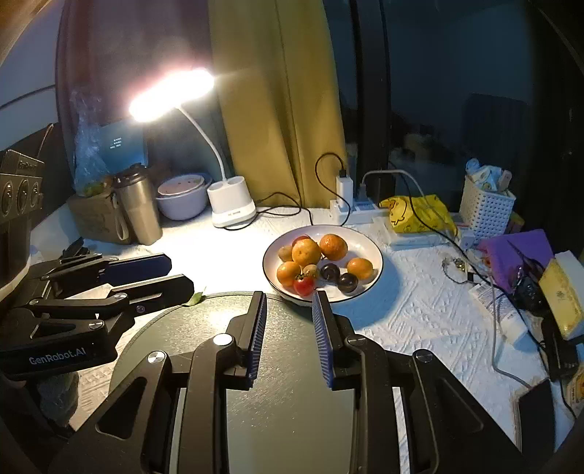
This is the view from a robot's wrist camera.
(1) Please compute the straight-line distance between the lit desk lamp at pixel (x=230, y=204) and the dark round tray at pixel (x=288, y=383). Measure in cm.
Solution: About 39.7 centimeters.
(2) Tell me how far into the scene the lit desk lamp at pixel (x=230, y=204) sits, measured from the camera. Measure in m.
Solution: About 0.496 meters from the camera.
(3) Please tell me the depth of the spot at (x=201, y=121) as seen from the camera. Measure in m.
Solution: Depth: 0.409 meters.
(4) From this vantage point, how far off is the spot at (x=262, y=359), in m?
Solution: Maybe 0.224 meters.
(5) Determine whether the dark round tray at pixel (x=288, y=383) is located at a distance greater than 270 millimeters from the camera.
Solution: No
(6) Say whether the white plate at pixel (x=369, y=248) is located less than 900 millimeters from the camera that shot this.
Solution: Yes
